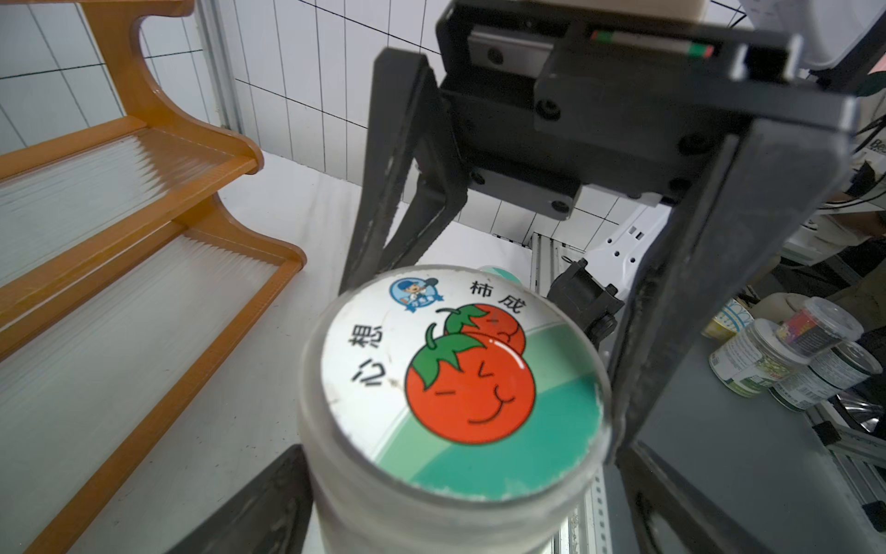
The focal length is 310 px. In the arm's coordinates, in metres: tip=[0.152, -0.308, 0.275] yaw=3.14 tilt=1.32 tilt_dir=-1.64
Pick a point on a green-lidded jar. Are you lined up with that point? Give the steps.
Green-lidded jar: pixel (453, 383)
Going straight down, the gripper lands at: (459, 454)
Gap right in the picture ≈ -0.010 m
Gap up in the picture ≈ 0.002 m
Picture right, in the arm's axes = (cos(yaw), sin(yaw)) = (cos(3.14), sin(3.14)) = (-1.000, 0.002)
Picture up, in the arm's axes = (-sin(yaw), cos(yaw)) = (-0.002, -1.000)
Move = gap right * picture right + gap up * picture up = -0.010 * (-1.000, 0.002) + 0.002 * (-0.002, -1.000) = (0.010, -0.002) m
Target = tip + move = (0.152, -0.308) + (0.010, -0.002) = (0.162, -0.310) m
Distance to move = sqrt(0.010^2 + (-0.002)^2) = 0.010 m
Lined up (within 0.02 m)? 0.010 < 0.02, so yes
